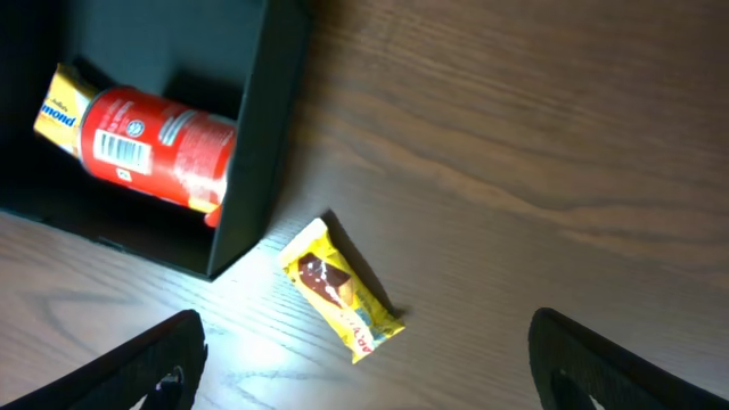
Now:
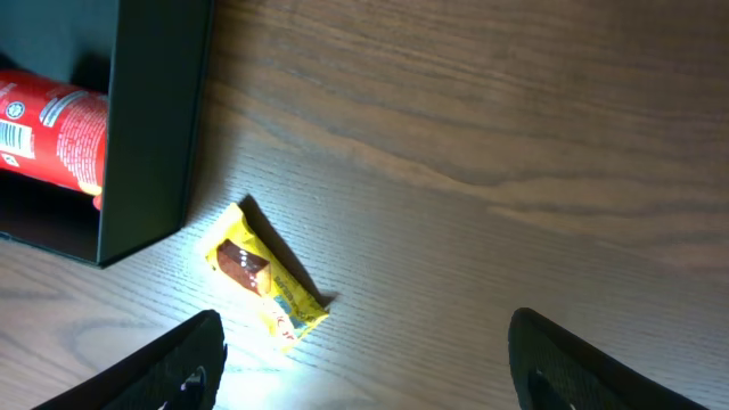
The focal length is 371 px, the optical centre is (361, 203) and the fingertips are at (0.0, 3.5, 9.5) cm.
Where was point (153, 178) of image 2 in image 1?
[252, 195]
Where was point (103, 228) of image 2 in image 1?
[216, 244]
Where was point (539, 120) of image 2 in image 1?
[614, 152]
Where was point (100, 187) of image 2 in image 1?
[215, 205]
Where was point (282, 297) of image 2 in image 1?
[363, 310]
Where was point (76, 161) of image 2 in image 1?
[193, 179]
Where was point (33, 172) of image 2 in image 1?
[143, 187]
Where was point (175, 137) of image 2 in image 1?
[270, 155]
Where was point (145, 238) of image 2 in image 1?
[237, 251]
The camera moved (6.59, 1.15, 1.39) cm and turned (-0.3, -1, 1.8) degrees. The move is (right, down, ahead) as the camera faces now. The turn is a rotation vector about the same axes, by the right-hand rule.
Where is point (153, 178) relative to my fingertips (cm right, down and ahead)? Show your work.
Same point in image 1: (252, 195)
Lens distortion: small
With the camera's turn undone = (252, 195) rotated by (0.3, 1, -1.8) degrees = (259, 196)
Parallax in x = 259 − 153 = 106 px
Pixels from centre = 259 − 361 = -102 px
Depth = (focal length × move right − pixels from centre × move ahead) ÷ parallax = (371 × 6.59 − (-102) × 1.39) ÷ 106 = (2444.89 − (-141.78)) ÷ 106 = 2586.67 ÷ 106 = 24.4 cm
Right of the camera = (x − centre x) × depth ÷ focal length = (153 − 361) × 24.4 ÷ 371 = -13.7 cm
Down from the camera = (y − centre y) × depth ÷ focal length = (178 − 203) × 24.4 ÷ 371 = -1.6 cm
From the fingertips = (right, down, depth) − fingertips = (-13.7, -1.6, 24.4) − (0.0, 3.5, 9.5) = (-13.7, -5.1, 14.9) cm
Is that point where the fingertips would close? no
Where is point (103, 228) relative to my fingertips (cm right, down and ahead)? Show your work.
Same point in image 1: (216, 244)
Lens distortion: small
With the camera's turn undone = (216, 244) rotated by (0.3, 1, -1.8) degrees = (225, 246)
Parallax in x = 225 − 103 = 122 px
Pixels from centre = 225 − 361 = -136 px
Depth = (focal length × move right − pixels from centre × move ahead) ÷ parallax = (371 × 6.59 − (-136) × 1.39) ÷ 122 = (2444.89 − (-189.04)) ÷ 122 = 2633.93 ÷ 122 = 21.6 cm
Right of the camera ≈ -15.2 cm
Down from the camera ≈ 1.5 cm
From the fingertips = (right, down, depth) − fingertips = (-15.2, 1.5, 21.6) − (0.0, 3.5, 9.5) = (-15.2, -2.0, 12.1) cm
Is that point where the fingertips would close? no
